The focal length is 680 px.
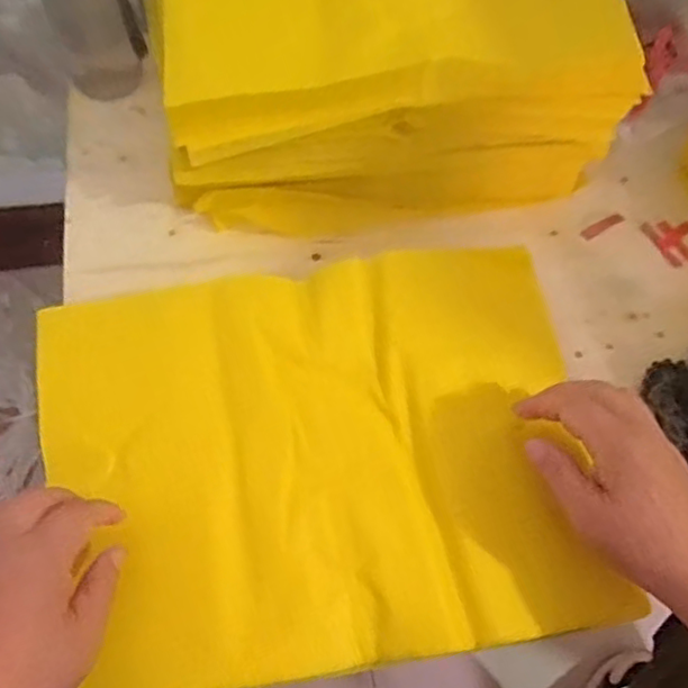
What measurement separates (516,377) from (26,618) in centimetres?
32.4

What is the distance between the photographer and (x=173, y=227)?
0.62 metres

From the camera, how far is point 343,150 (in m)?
0.59

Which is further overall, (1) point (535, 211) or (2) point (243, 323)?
(1) point (535, 211)

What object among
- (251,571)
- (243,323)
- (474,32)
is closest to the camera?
(251,571)

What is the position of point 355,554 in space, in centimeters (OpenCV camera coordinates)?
(0.7, 12.7, 38.9)

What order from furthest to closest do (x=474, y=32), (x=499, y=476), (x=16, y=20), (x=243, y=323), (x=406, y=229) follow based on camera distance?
(x=16, y=20) > (x=406, y=229) > (x=474, y=32) > (x=243, y=323) > (x=499, y=476)

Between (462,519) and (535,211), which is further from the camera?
(535,211)

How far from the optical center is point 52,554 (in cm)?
31.5

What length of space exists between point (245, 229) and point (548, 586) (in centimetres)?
39.8

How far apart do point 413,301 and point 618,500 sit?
200 millimetres

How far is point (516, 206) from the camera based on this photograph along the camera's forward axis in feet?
2.17

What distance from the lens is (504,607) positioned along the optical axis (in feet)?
1.22

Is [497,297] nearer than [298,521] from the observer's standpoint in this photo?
No

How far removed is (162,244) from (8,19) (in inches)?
16.19

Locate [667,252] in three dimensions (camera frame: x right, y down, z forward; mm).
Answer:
(288, -76, 636)

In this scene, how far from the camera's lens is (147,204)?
2.098 ft

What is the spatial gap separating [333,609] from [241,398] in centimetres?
14.8

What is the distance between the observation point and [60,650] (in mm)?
294

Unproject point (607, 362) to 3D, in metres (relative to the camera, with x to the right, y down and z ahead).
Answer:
(0.211, 0.019, 0.555)

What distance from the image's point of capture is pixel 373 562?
0.39m

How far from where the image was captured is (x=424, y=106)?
0.56 m

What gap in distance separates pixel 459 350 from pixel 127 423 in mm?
223
